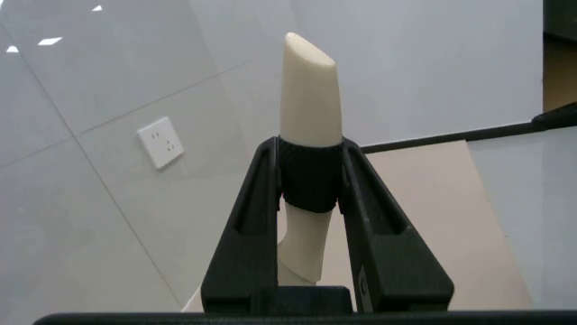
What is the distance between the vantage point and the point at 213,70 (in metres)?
0.72

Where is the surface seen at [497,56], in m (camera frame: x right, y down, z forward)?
(1.209, -0.639, 1.665)

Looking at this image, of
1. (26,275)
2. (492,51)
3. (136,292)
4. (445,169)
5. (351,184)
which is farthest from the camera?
(492,51)

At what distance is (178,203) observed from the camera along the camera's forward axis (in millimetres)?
583

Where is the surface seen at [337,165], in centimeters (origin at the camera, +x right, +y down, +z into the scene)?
(1.9, -0.1, 10.7)

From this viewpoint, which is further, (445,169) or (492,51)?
(492,51)

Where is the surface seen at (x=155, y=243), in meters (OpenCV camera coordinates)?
(-0.234, 0.135, 0.528)

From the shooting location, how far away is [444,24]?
62.99 inches

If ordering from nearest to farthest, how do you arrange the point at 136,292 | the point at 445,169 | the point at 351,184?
the point at 351,184, the point at 136,292, the point at 445,169

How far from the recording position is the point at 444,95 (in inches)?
70.27

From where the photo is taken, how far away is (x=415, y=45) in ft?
5.44

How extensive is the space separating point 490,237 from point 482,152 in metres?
1.70

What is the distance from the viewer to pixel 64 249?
0.40 meters

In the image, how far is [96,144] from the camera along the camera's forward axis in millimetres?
452

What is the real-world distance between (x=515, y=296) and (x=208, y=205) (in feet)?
1.84

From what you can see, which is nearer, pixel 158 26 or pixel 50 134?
pixel 50 134

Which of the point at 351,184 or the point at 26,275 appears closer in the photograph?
the point at 351,184

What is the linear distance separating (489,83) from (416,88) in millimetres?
428

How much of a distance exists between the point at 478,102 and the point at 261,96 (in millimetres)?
1552

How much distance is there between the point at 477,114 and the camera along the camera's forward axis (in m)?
1.83

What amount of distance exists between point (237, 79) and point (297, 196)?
2.484 ft

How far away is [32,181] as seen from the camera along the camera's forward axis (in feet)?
1.24

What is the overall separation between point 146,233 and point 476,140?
2142mm
